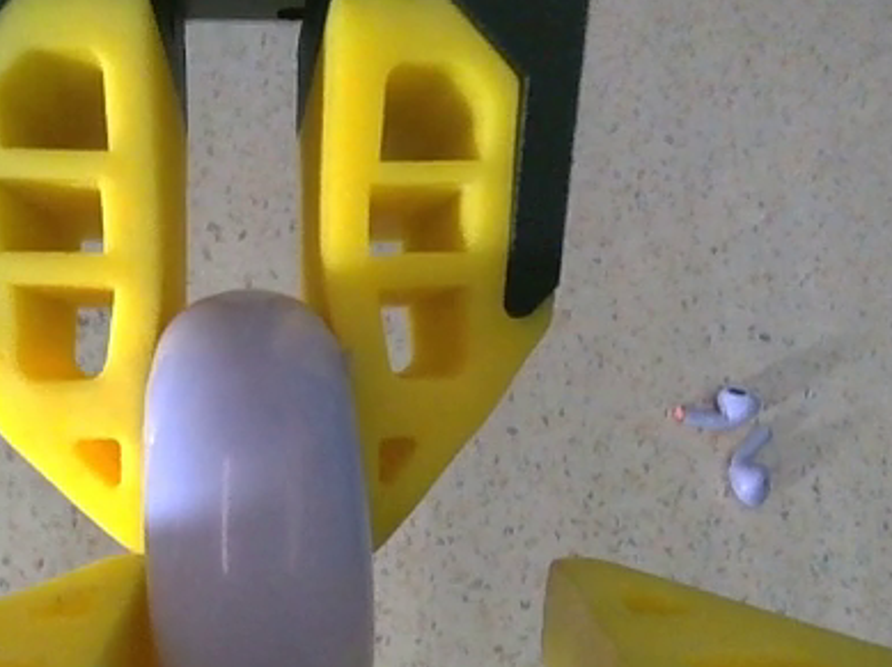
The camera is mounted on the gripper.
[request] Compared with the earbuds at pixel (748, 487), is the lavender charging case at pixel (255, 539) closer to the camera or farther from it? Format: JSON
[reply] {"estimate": "closer"}
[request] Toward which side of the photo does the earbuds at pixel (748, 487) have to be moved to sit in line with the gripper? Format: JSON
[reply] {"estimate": "left"}
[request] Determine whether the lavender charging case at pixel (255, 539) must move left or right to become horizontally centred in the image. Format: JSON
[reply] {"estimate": "right"}
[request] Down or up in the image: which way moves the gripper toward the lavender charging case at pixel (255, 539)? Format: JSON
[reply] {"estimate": "up"}
